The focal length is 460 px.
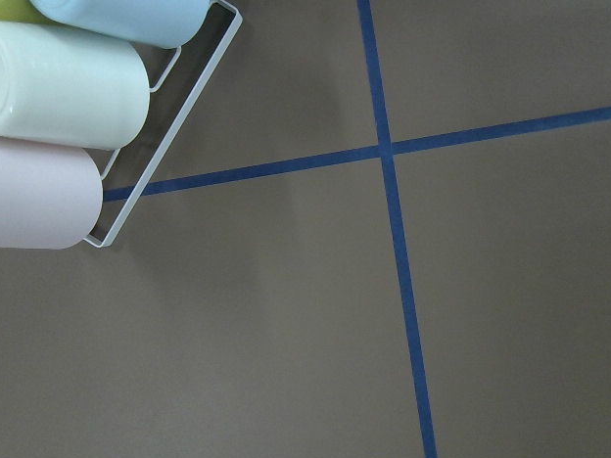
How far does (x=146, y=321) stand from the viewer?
1.285ft

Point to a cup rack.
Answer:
[141, 158]

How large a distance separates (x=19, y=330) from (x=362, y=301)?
0.304 m

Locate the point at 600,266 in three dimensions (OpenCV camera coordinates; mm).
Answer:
(230, 29, 353)

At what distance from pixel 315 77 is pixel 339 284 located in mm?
169

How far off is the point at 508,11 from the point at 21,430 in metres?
0.545

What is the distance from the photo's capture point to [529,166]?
355mm

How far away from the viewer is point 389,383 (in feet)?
1.224

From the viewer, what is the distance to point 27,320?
0.403 meters

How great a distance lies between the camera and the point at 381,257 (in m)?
0.370

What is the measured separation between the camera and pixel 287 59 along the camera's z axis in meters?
0.370

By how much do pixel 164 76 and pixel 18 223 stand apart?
17.5 centimetres

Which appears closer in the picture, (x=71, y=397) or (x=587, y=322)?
(x=587, y=322)

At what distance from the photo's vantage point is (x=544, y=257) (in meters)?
0.357

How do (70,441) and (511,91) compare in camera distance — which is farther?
(70,441)

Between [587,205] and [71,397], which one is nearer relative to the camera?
[587,205]

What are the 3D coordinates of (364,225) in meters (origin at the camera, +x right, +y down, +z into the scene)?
(0.048, -0.003, 0.370)

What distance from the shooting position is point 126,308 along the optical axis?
0.393 m
